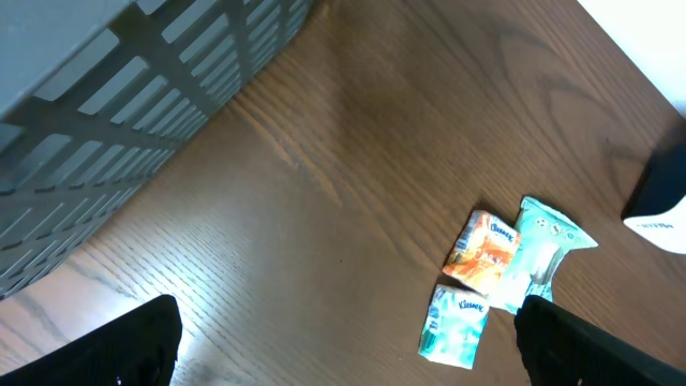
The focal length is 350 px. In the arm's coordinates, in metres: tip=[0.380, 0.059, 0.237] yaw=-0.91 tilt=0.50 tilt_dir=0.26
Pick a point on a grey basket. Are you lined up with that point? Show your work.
Grey basket: at (128, 107)
Where the gripper would land: (288, 229)
Error right in the picture ≈ -0.075 m
Error up in the picture ≈ 0.068 m
Picture right, in the arm's axes = (cos(yaw), sin(yaw)) = (cos(-0.91), sin(-0.91)) = (0.614, -0.790)
Picture up, in the arm's axes = (-sin(yaw), cos(yaw)) = (0.790, 0.614)
Move = error right × picture right + error up × picture up = -0.075 × (0.614, -0.790) + 0.068 × (0.790, 0.614) = (0.008, 0.101) m
Goal = tip + move = (0.380, 0.059) + (0.008, 0.101) = (0.388, 0.160) m
Distance to move = √(0.008² + 0.101²) = 0.101 m
Lined up (within 0.02 m)? 0.101 ≥ 0.02, so no
